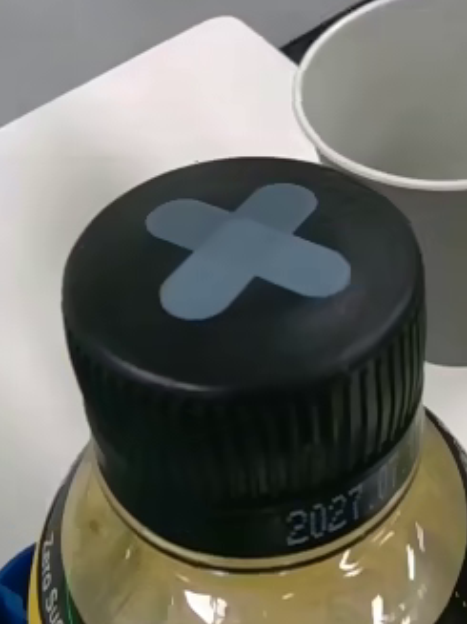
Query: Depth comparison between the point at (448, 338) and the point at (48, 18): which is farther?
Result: the point at (48, 18)
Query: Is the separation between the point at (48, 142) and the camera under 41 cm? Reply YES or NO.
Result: NO
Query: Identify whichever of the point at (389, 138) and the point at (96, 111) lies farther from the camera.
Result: the point at (96, 111)
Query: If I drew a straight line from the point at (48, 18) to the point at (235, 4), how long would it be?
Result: 52.2 cm
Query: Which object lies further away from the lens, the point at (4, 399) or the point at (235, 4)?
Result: the point at (235, 4)
